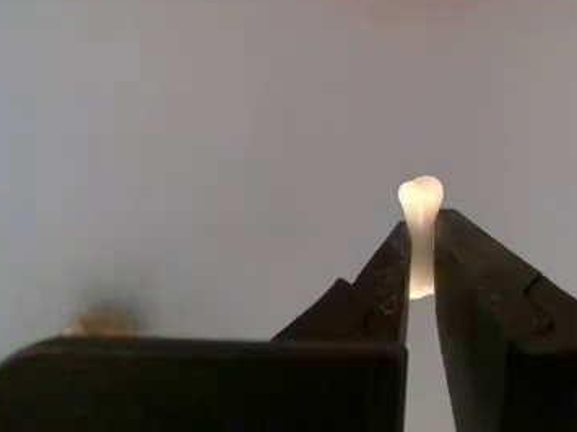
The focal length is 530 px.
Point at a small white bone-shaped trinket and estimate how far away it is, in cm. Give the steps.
Pixel: (420, 224)
Opposite edges: (420, 177), (420, 299)
Size in the image = 299 − 177 = 122 px
Real size ≈ 2.3 cm
Depth = focal length × real size ÷ size in the image = 530 × 2.3 ÷ 122 = 10.0 cm
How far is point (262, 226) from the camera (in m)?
0.141
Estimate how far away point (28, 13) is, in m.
0.130
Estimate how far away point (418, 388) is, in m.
0.148
